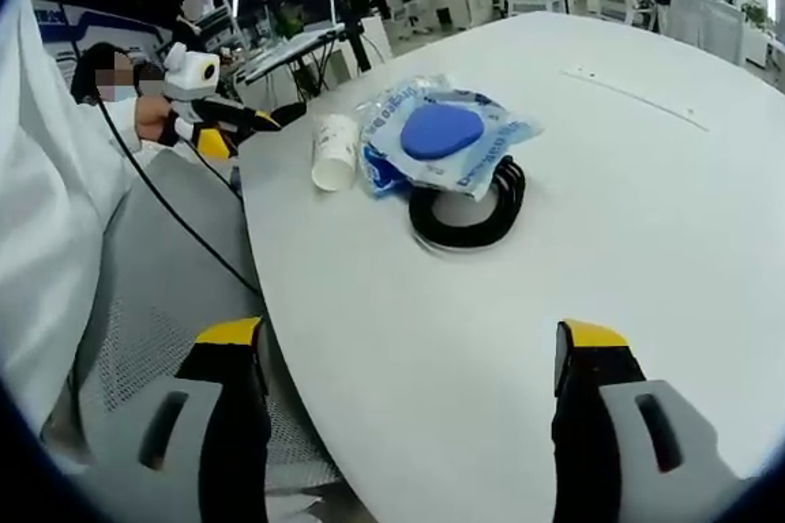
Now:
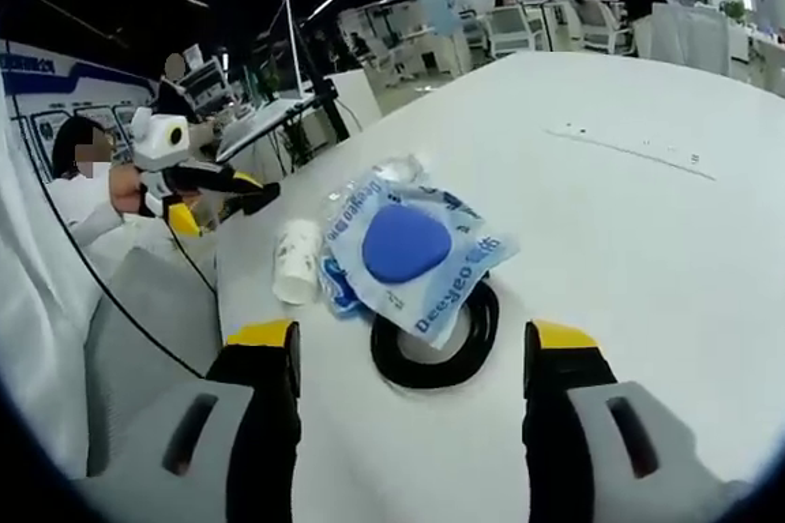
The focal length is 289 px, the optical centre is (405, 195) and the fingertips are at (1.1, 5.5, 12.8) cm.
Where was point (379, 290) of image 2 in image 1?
[418, 166]
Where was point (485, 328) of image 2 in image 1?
[511, 204]
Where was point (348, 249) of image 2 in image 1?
[386, 140]
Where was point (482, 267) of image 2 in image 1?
[513, 138]
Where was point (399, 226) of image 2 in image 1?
[436, 117]
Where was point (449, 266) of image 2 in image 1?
[483, 141]
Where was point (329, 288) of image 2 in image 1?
[367, 170]
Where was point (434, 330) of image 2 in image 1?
[474, 182]
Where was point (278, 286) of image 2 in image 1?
[318, 170]
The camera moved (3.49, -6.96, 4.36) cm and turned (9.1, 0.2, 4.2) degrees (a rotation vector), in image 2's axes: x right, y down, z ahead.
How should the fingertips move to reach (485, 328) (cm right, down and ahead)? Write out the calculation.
Match in image 1: (511, 204)
Lens distortion: too large to triangulate
Estimated depth ≈ 20.0 cm
Right of the camera ≈ 6.2 cm
Down from the camera ≈ 10.3 cm
From the fingertips = (right, down, depth) - fingertips = (6.2, 10.3, 20.0) - (1.1, 5.5, 12.8) = (5.1, 4.8, 7.2) cm
Would closing now pinch that exact spot? no
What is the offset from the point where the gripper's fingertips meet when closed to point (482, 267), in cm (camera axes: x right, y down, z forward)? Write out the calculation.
Match in image 1: (513, 138)
Lens distortion: too large to triangulate
Estimated depth ≈ 19.6 cm
Right of the camera ≈ 5.5 cm
Down from the camera ≈ 5.1 cm
From the fingertips = (right, down, depth) - fingertips = (5.5, 5.1, 19.6) - (1.1, 5.5, 12.8) = (4.4, -0.4, 6.8) cm
Would closing now pinch that exact spot? no
